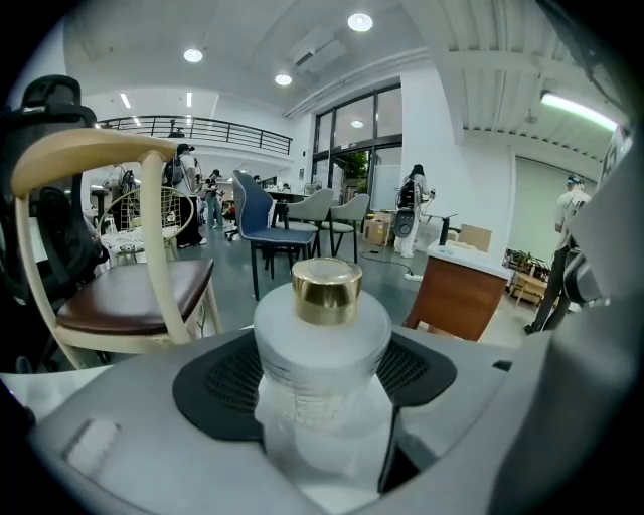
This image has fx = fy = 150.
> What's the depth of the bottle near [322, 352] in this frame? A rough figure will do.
Roughly 5 cm.
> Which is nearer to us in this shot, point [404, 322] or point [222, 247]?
Point [404, 322].
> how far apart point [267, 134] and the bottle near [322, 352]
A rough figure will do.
Roughly 686 cm.
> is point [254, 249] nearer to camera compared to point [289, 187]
Yes.
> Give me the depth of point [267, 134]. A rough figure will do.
Roughly 471 cm.
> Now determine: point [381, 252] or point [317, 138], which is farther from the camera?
Point [317, 138].
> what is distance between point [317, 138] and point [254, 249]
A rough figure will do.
Roughly 598 cm.
